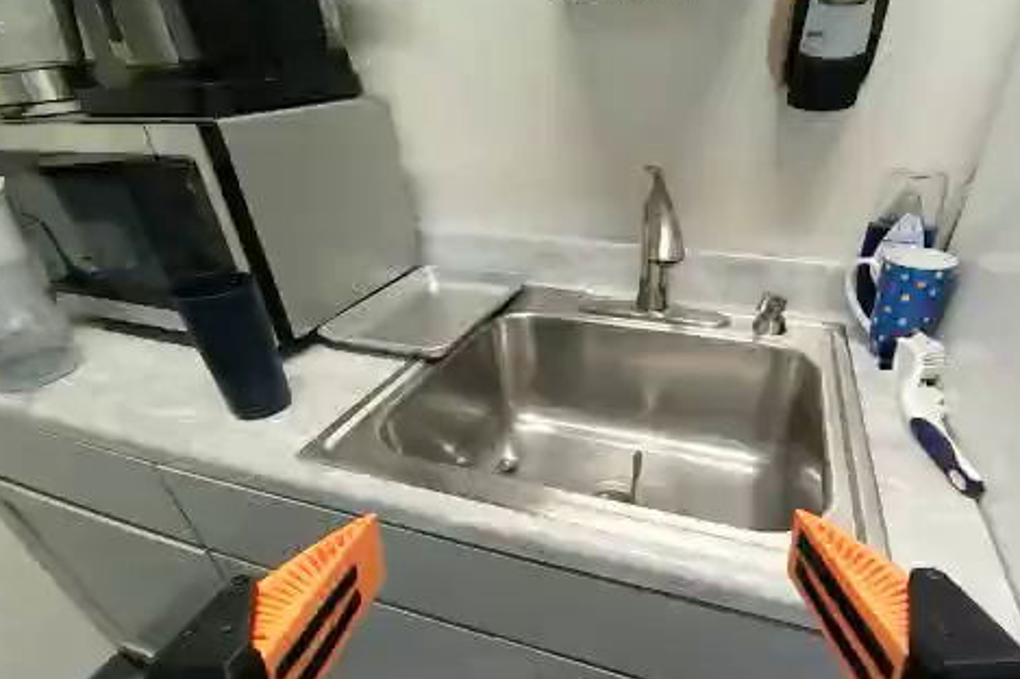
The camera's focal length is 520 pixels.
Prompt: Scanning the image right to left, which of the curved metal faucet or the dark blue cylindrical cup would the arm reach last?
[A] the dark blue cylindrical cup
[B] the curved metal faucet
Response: A

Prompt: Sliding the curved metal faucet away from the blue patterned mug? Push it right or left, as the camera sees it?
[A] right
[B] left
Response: B

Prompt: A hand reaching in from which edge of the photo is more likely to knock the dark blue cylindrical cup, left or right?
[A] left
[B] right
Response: A

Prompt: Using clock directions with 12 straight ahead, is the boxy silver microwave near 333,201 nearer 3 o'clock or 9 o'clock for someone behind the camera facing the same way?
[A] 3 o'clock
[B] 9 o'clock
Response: B

